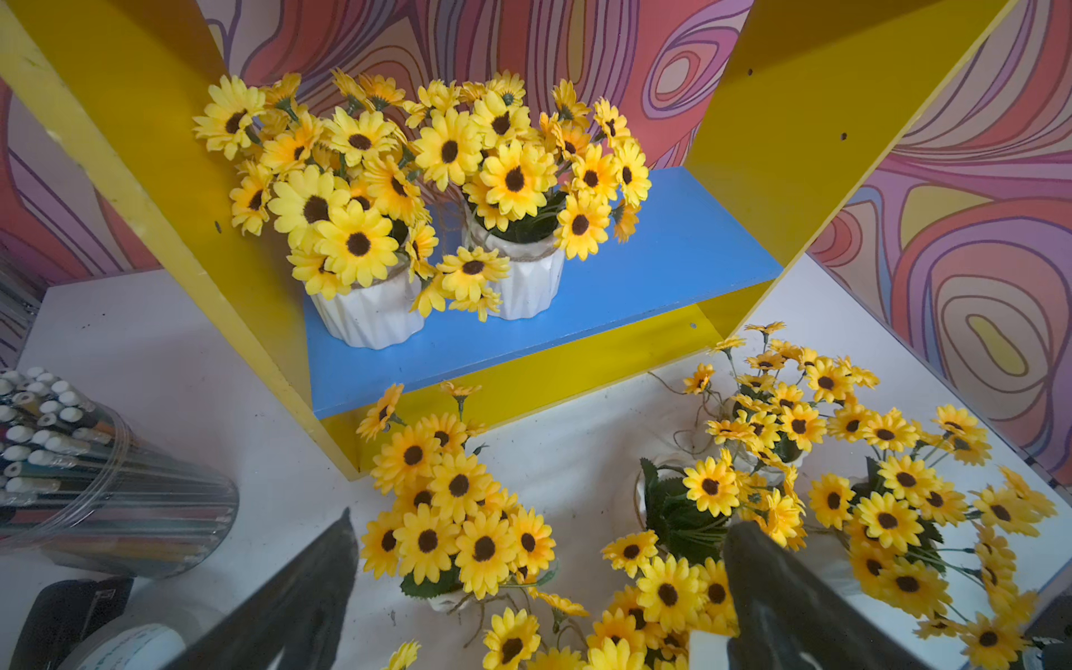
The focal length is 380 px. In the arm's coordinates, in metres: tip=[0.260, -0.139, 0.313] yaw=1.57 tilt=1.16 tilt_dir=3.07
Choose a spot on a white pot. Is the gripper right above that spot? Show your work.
White pot: at (370, 319)
Going straight down, the gripper lands at: (496, 611)
Error right in the picture ≈ -0.106 m
Error up in the picture ≈ 0.160 m
Picture right, in the arm's axes = (cos(yaw), sin(yaw)) = (cos(1.57), sin(1.57)) = (0.001, 1.000)
Picture up, in the arm's axes = (-sin(yaw), cos(yaw)) = (-1.000, 0.001)
Move = error right × picture right + error up × picture up = -0.106 × (0.001, 1.000) + 0.160 × (-1.000, 0.001) = (-0.160, -0.106) m
New position = tip + move = (0.260, -0.139) + (-0.160, -0.106) = (0.100, -0.245) m
Length of the move = √((-0.160)² + (-0.106)²) = 0.192 m
Lined up (within 0.02 m)? 0.192 ≥ 0.02, so no
